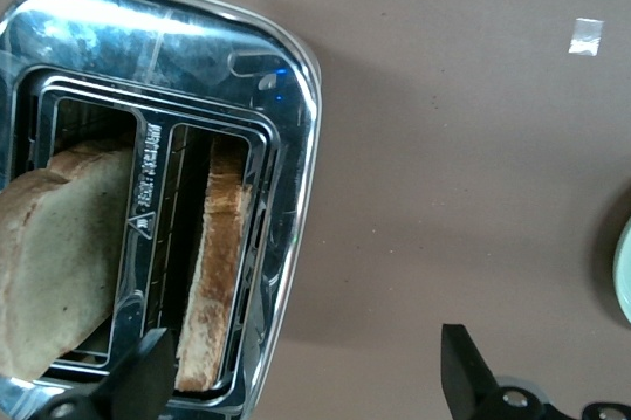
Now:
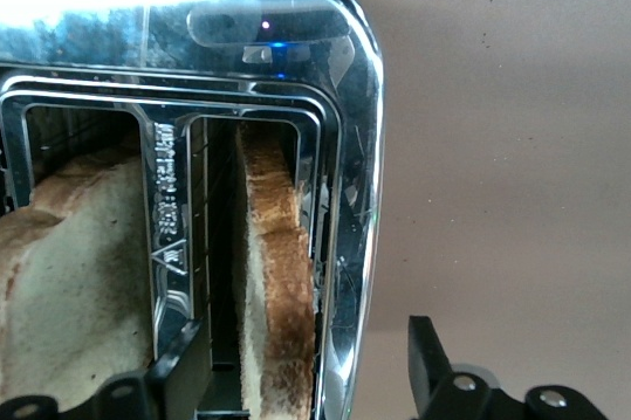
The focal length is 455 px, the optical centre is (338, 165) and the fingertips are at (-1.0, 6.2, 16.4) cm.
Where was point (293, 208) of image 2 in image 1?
[237, 200]
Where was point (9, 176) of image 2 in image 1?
[36, 145]
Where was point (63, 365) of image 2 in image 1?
[47, 290]
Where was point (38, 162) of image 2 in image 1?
[58, 139]
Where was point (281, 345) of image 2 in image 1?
[208, 290]
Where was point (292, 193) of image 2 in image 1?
[238, 189]
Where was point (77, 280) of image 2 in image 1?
[70, 229]
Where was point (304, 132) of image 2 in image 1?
[254, 146]
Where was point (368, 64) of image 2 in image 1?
[304, 105]
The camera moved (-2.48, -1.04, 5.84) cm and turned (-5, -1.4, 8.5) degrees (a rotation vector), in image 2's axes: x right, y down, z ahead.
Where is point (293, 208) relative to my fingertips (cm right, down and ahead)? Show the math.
Match in image 1: (237, 200)
Lens distortion: small
With the camera's turn undone = (237, 200) rotated by (5, 1.4, -8.5) degrees = (252, 174)
Parallax in x = 252 - 293 = -41 px
Pixels from centre = 252 - 338 = -86 px
Depth = (focal length * move right - pixels from centre * move ahead) / parallax = (455 * (-2.48) - (-86) * 5.84) / (-41) = (-1128.4 - (-502.24)) / (-41) = -626.16 / (-41) = 15.3 cm
Right of the camera = (x - centre x) * depth / focal length = (293 - 338) * 15.3 / 455 = -1.5 cm
Down from the camera = (y - centre y) * depth / focal length = (208 - 165) * 15.3 / 455 = 1.4 cm
From the fingertips = (right, down, depth) - fingertips = (-1.5, 1.4, 15.3) - (-1.0, 6.2, 16.4) = (-0.5, -4.8, -1.1) cm
Would the fingertips close on that exact spot? no
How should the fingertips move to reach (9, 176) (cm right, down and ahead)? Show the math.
Match in image 1: (36, 145)
Lens distortion: small
With the camera's turn undone = (36, 145) rotated by (5, 1.4, -8.5) degrees = (48, 149)
Parallax in x = 48 - 9 = 39 px
Pixels from centre = 48 - 338 = -290 px
Depth = (focal length * move right - pixels from centre * move ahead) / parallax = (455 * (-2.48) - (-290) * 5.84) / 39 = (-1128.4 - (-1693.6)) / 39 = 565.2 / 39 = 14.5 cm
Right of the camera = (x - centre x) * depth / focal length = (9 - 338) * 14.5 / 455 = -10.5 cm
Down from the camera = (y - centre y) * depth / focal length = (176 - 165) * 14.5 / 455 = 0.4 cm
From the fingertips = (right, down, depth) - fingertips = (-10.5, 0.4, 14.5) - (-1.0, 6.2, 16.4) = (-9.5, -5.8, -1.9) cm
Would the fingertips close on that exact spot? no
